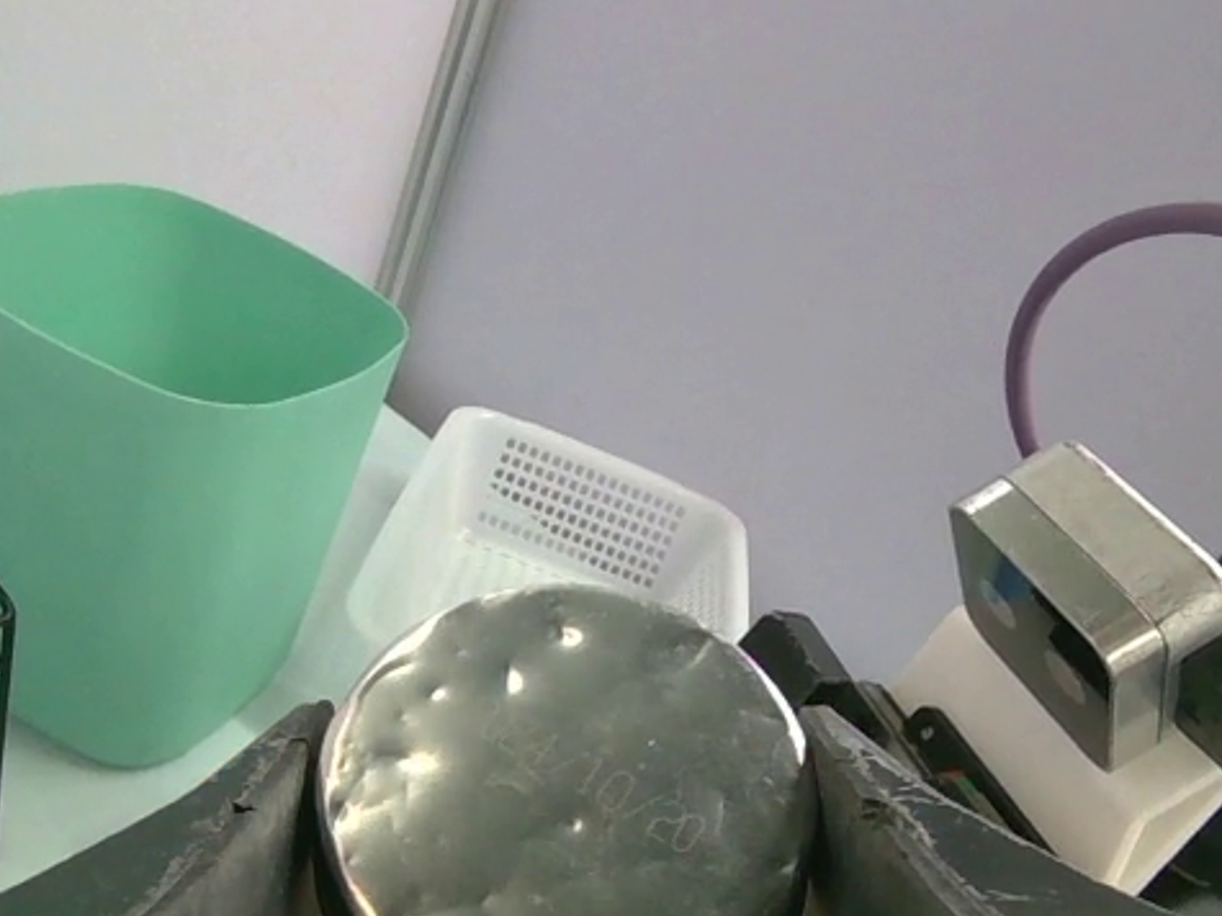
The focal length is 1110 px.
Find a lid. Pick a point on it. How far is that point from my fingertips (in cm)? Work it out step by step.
Where the fingertips would meet: pixel (574, 738), depth ≈ 14.9 cm
Lid: pixel (567, 798), depth ≈ 12.3 cm
Forward = object depth - fingertip depth = 12.3 - 14.9 = -2.6 cm
Right of the fingertips ≈ -0.1 cm
Down from the fingertips ≈ 0.3 cm
Total distance = √(forward² + right² + down²) = √((-2.6)² + (-0.1)² + 0.3²) = 2.6 cm
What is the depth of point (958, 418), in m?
0.842
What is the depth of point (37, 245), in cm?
59.6
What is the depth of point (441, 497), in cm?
87.7
